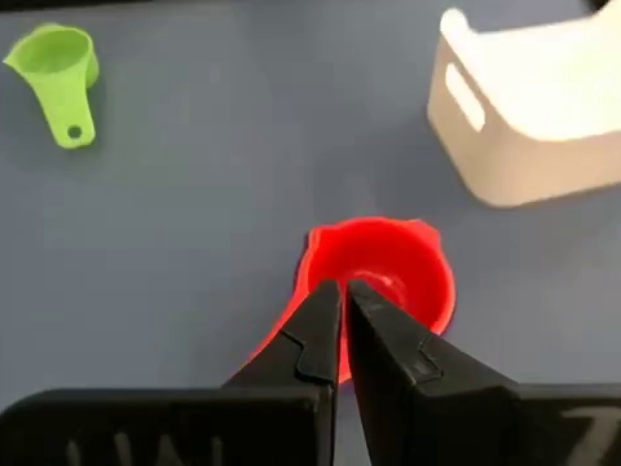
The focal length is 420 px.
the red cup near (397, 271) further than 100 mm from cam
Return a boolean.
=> True
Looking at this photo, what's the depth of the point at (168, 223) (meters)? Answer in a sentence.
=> The camera sees the point at (168, 223) at a depth of 0.298 m.
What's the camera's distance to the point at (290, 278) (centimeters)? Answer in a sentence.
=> Relative to the camera, the point at (290, 278) sits at a depth of 27.8 cm.
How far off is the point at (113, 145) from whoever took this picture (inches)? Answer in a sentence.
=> The point at (113, 145) has a depth from the camera of 13.3 in.
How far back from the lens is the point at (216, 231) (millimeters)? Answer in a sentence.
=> The camera sees the point at (216, 231) at a depth of 296 mm.
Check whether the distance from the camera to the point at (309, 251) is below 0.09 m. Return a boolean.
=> False
